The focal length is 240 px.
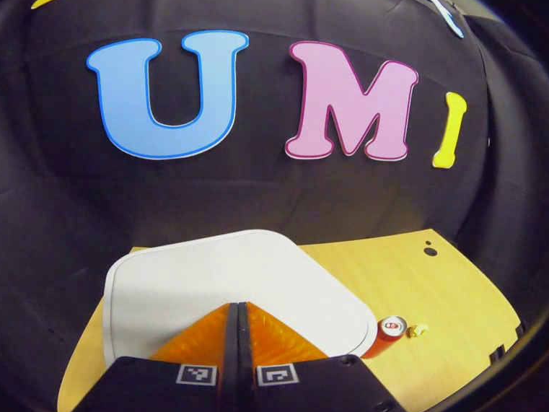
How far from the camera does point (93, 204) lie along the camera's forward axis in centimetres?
47.6

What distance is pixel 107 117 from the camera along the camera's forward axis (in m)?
0.348

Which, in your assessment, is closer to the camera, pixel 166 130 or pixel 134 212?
pixel 166 130

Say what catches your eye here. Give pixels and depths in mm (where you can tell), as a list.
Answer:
- red pop can (389, 335): 308 mm
- small yellow crumpled paper (417, 330)

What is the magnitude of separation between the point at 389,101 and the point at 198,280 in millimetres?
589

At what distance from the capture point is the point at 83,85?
29.0 cm

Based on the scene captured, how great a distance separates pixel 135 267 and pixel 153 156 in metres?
0.330

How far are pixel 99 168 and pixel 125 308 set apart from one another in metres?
0.445

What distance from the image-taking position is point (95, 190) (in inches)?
17.82

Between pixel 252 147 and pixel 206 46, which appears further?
pixel 252 147

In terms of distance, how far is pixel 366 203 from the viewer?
2.117 feet

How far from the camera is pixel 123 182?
46.3 centimetres

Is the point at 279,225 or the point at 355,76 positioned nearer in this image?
the point at 355,76

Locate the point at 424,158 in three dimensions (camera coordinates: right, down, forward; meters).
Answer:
(0.467, -0.157, 0.587)

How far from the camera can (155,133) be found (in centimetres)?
40.1

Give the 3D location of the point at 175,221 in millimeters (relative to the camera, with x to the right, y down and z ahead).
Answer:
(-261, 47, 571)

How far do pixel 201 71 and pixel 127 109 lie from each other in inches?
6.80

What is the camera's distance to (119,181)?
0.458 metres
